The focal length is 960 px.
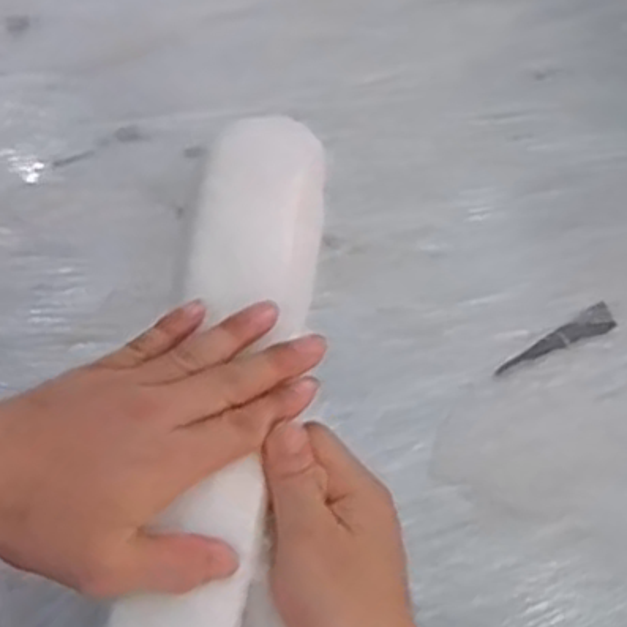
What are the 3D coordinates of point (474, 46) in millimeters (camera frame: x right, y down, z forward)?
(202, -337, 1267)

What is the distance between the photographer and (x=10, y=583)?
2.802 feet

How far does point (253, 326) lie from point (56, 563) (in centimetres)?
15.8

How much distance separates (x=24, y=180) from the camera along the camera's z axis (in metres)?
1.118

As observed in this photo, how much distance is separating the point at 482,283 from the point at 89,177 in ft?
1.546

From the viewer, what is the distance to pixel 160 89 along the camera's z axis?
1184 millimetres

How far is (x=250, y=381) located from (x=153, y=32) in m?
0.869

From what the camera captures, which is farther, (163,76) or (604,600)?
(163,76)

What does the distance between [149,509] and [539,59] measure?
1002mm

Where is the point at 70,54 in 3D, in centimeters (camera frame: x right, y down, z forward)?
(-30.5, -32.3, 121.0)

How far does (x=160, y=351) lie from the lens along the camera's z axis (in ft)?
1.574

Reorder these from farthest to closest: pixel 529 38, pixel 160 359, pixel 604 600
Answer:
pixel 529 38 > pixel 604 600 > pixel 160 359

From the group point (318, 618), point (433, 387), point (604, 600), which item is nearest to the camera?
point (318, 618)

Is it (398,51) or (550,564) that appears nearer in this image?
(550,564)

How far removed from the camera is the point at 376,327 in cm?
102.8

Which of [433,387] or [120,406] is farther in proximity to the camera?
[433,387]

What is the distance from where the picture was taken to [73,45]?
3.999 feet

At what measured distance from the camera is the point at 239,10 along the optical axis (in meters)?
1.249

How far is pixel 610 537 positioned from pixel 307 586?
23.19 inches

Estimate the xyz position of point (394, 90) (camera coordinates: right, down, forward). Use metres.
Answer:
(0.098, -0.273, 1.222)

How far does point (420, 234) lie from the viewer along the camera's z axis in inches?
44.62

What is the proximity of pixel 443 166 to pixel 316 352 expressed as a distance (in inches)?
29.13

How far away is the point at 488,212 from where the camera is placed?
1161 mm
